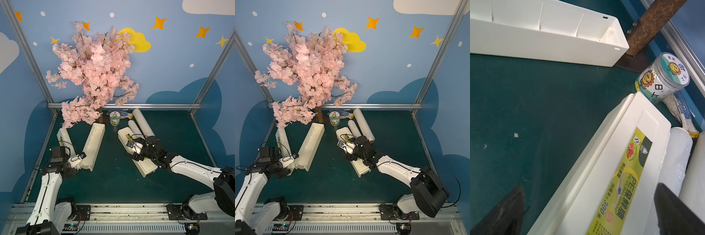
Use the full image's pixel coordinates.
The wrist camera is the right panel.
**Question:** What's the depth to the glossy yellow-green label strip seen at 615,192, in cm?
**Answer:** The depth is 16.9 centimetres.

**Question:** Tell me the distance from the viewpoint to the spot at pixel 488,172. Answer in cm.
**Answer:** Estimated at 20.0 centimetres.

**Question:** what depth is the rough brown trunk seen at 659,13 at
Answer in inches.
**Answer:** 12.6 inches or so.

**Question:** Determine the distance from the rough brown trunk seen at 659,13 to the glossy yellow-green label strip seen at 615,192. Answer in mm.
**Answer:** It comes to 340 millimetres.

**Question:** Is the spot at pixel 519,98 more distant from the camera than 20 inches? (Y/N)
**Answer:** N.

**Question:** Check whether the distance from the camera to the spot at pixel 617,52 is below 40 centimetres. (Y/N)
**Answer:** Y.

